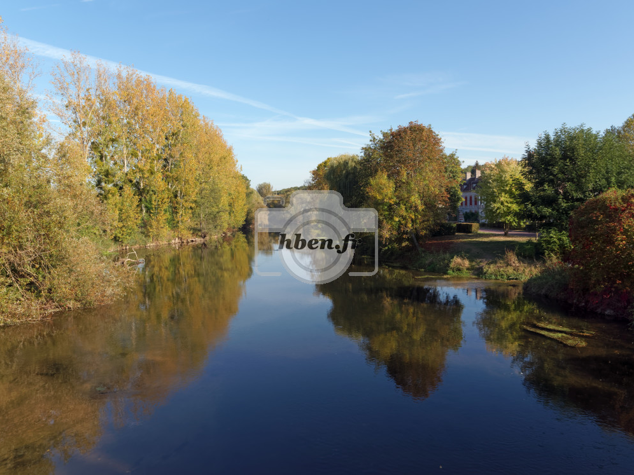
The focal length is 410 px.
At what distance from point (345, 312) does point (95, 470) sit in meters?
13.9

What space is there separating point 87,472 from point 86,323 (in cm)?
1224

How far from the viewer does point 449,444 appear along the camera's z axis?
8.84 metres

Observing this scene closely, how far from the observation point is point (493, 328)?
57.2 feet

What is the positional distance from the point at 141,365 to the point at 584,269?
784 inches

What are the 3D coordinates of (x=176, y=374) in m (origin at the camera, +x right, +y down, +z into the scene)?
(-4.41, 4.30, 12.81)

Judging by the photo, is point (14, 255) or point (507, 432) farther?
point (14, 255)

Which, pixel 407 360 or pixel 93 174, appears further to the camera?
pixel 93 174

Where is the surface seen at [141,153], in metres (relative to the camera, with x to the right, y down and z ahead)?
(-19.58, -9.39, 45.50)

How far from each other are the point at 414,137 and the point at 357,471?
3303cm

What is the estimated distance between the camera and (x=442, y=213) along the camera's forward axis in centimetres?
3780

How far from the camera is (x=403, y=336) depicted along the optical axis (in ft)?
54.3

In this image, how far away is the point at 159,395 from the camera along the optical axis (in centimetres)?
1135

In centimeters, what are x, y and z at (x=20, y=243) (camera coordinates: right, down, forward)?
(-1268, 24, 1739)

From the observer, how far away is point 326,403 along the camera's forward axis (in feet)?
35.6

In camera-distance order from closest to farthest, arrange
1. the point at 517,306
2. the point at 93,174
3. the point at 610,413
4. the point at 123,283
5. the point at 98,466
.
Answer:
the point at 98,466 → the point at 610,413 → the point at 517,306 → the point at 123,283 → the point at 93,174

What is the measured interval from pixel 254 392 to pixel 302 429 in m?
2.42

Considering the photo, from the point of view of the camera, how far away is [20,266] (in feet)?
57.9

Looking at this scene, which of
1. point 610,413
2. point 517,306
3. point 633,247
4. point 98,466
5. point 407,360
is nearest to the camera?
point 98,466

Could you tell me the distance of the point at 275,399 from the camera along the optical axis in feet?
36.5

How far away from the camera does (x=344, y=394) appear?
11.4 metres

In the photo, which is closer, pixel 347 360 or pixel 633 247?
pixel 347 360

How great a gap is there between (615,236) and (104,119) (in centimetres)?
4320
